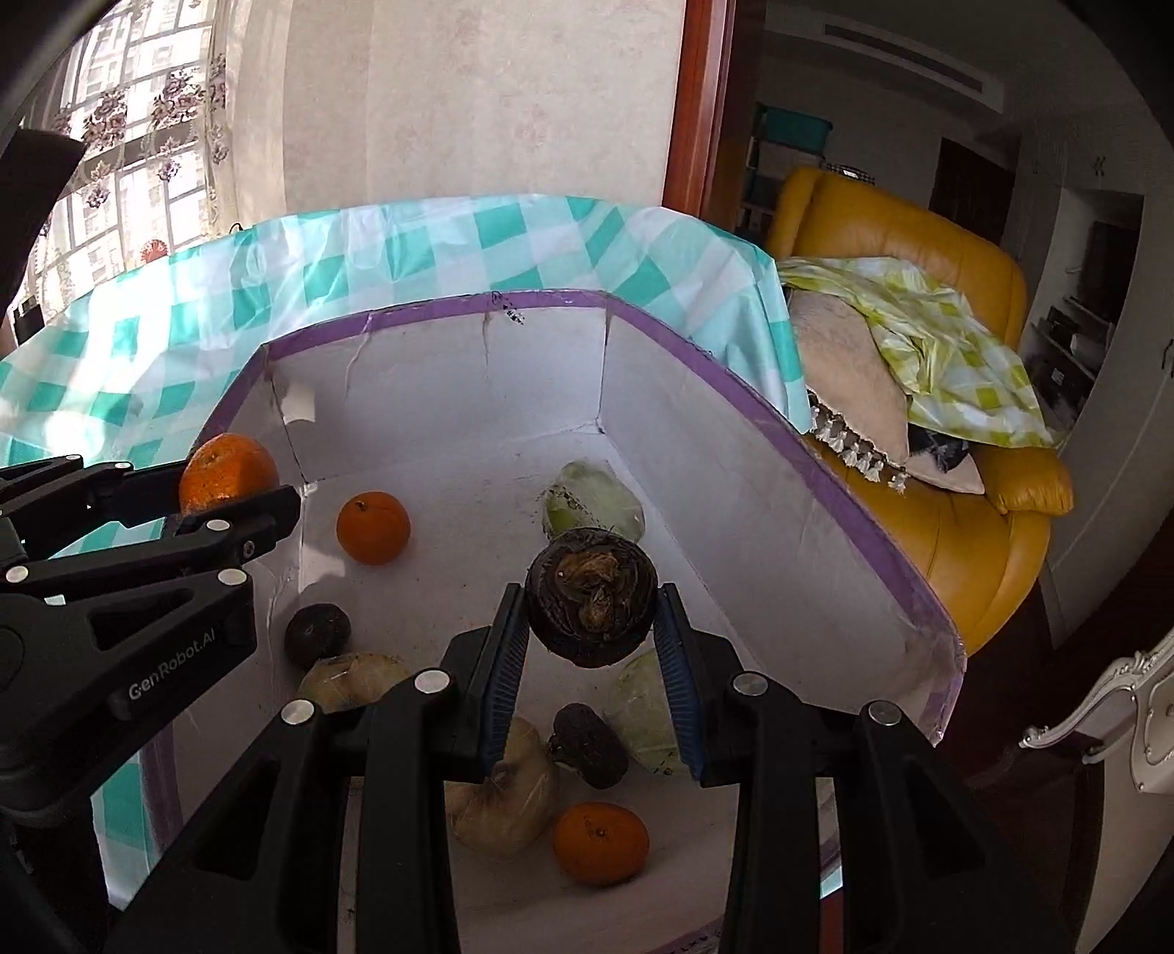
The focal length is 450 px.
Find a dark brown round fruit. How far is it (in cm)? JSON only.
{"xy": [593, 584], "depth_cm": 11.1}
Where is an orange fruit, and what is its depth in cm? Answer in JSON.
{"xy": [601, 842], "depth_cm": 12.8}
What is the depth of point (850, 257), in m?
0.923
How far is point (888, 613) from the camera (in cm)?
13.6
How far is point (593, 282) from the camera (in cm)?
39.1
